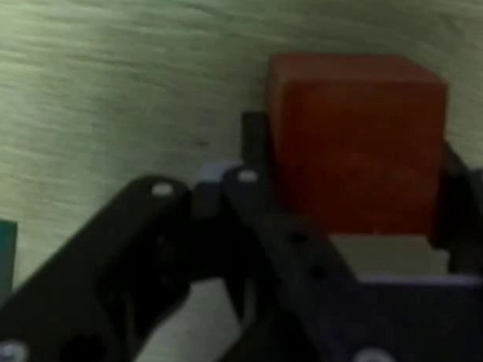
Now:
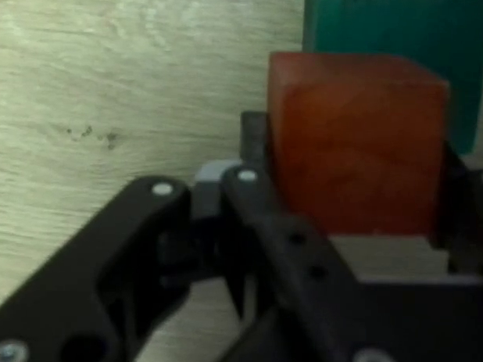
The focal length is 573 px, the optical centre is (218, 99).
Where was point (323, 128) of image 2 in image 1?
moved
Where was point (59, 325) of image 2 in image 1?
on the gripper
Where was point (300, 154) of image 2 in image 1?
moved
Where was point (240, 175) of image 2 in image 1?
on the gripper
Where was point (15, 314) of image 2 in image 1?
on the gripper
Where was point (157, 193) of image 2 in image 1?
on the gripper
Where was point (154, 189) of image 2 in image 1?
on the gripper
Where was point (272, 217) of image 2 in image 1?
on the gripper
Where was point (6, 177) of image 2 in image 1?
out of view
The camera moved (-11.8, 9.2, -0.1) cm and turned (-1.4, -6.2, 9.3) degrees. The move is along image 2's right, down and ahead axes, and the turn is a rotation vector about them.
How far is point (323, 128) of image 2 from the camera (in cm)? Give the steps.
Same point in image 1: it moved, so can't triangulate
Estimated depth ≈ 13.5 cm
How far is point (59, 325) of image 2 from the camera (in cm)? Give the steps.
Same point in image 1: it moves with the camera, so can't triangulate
Estimated depth ≈ 8.3 cm
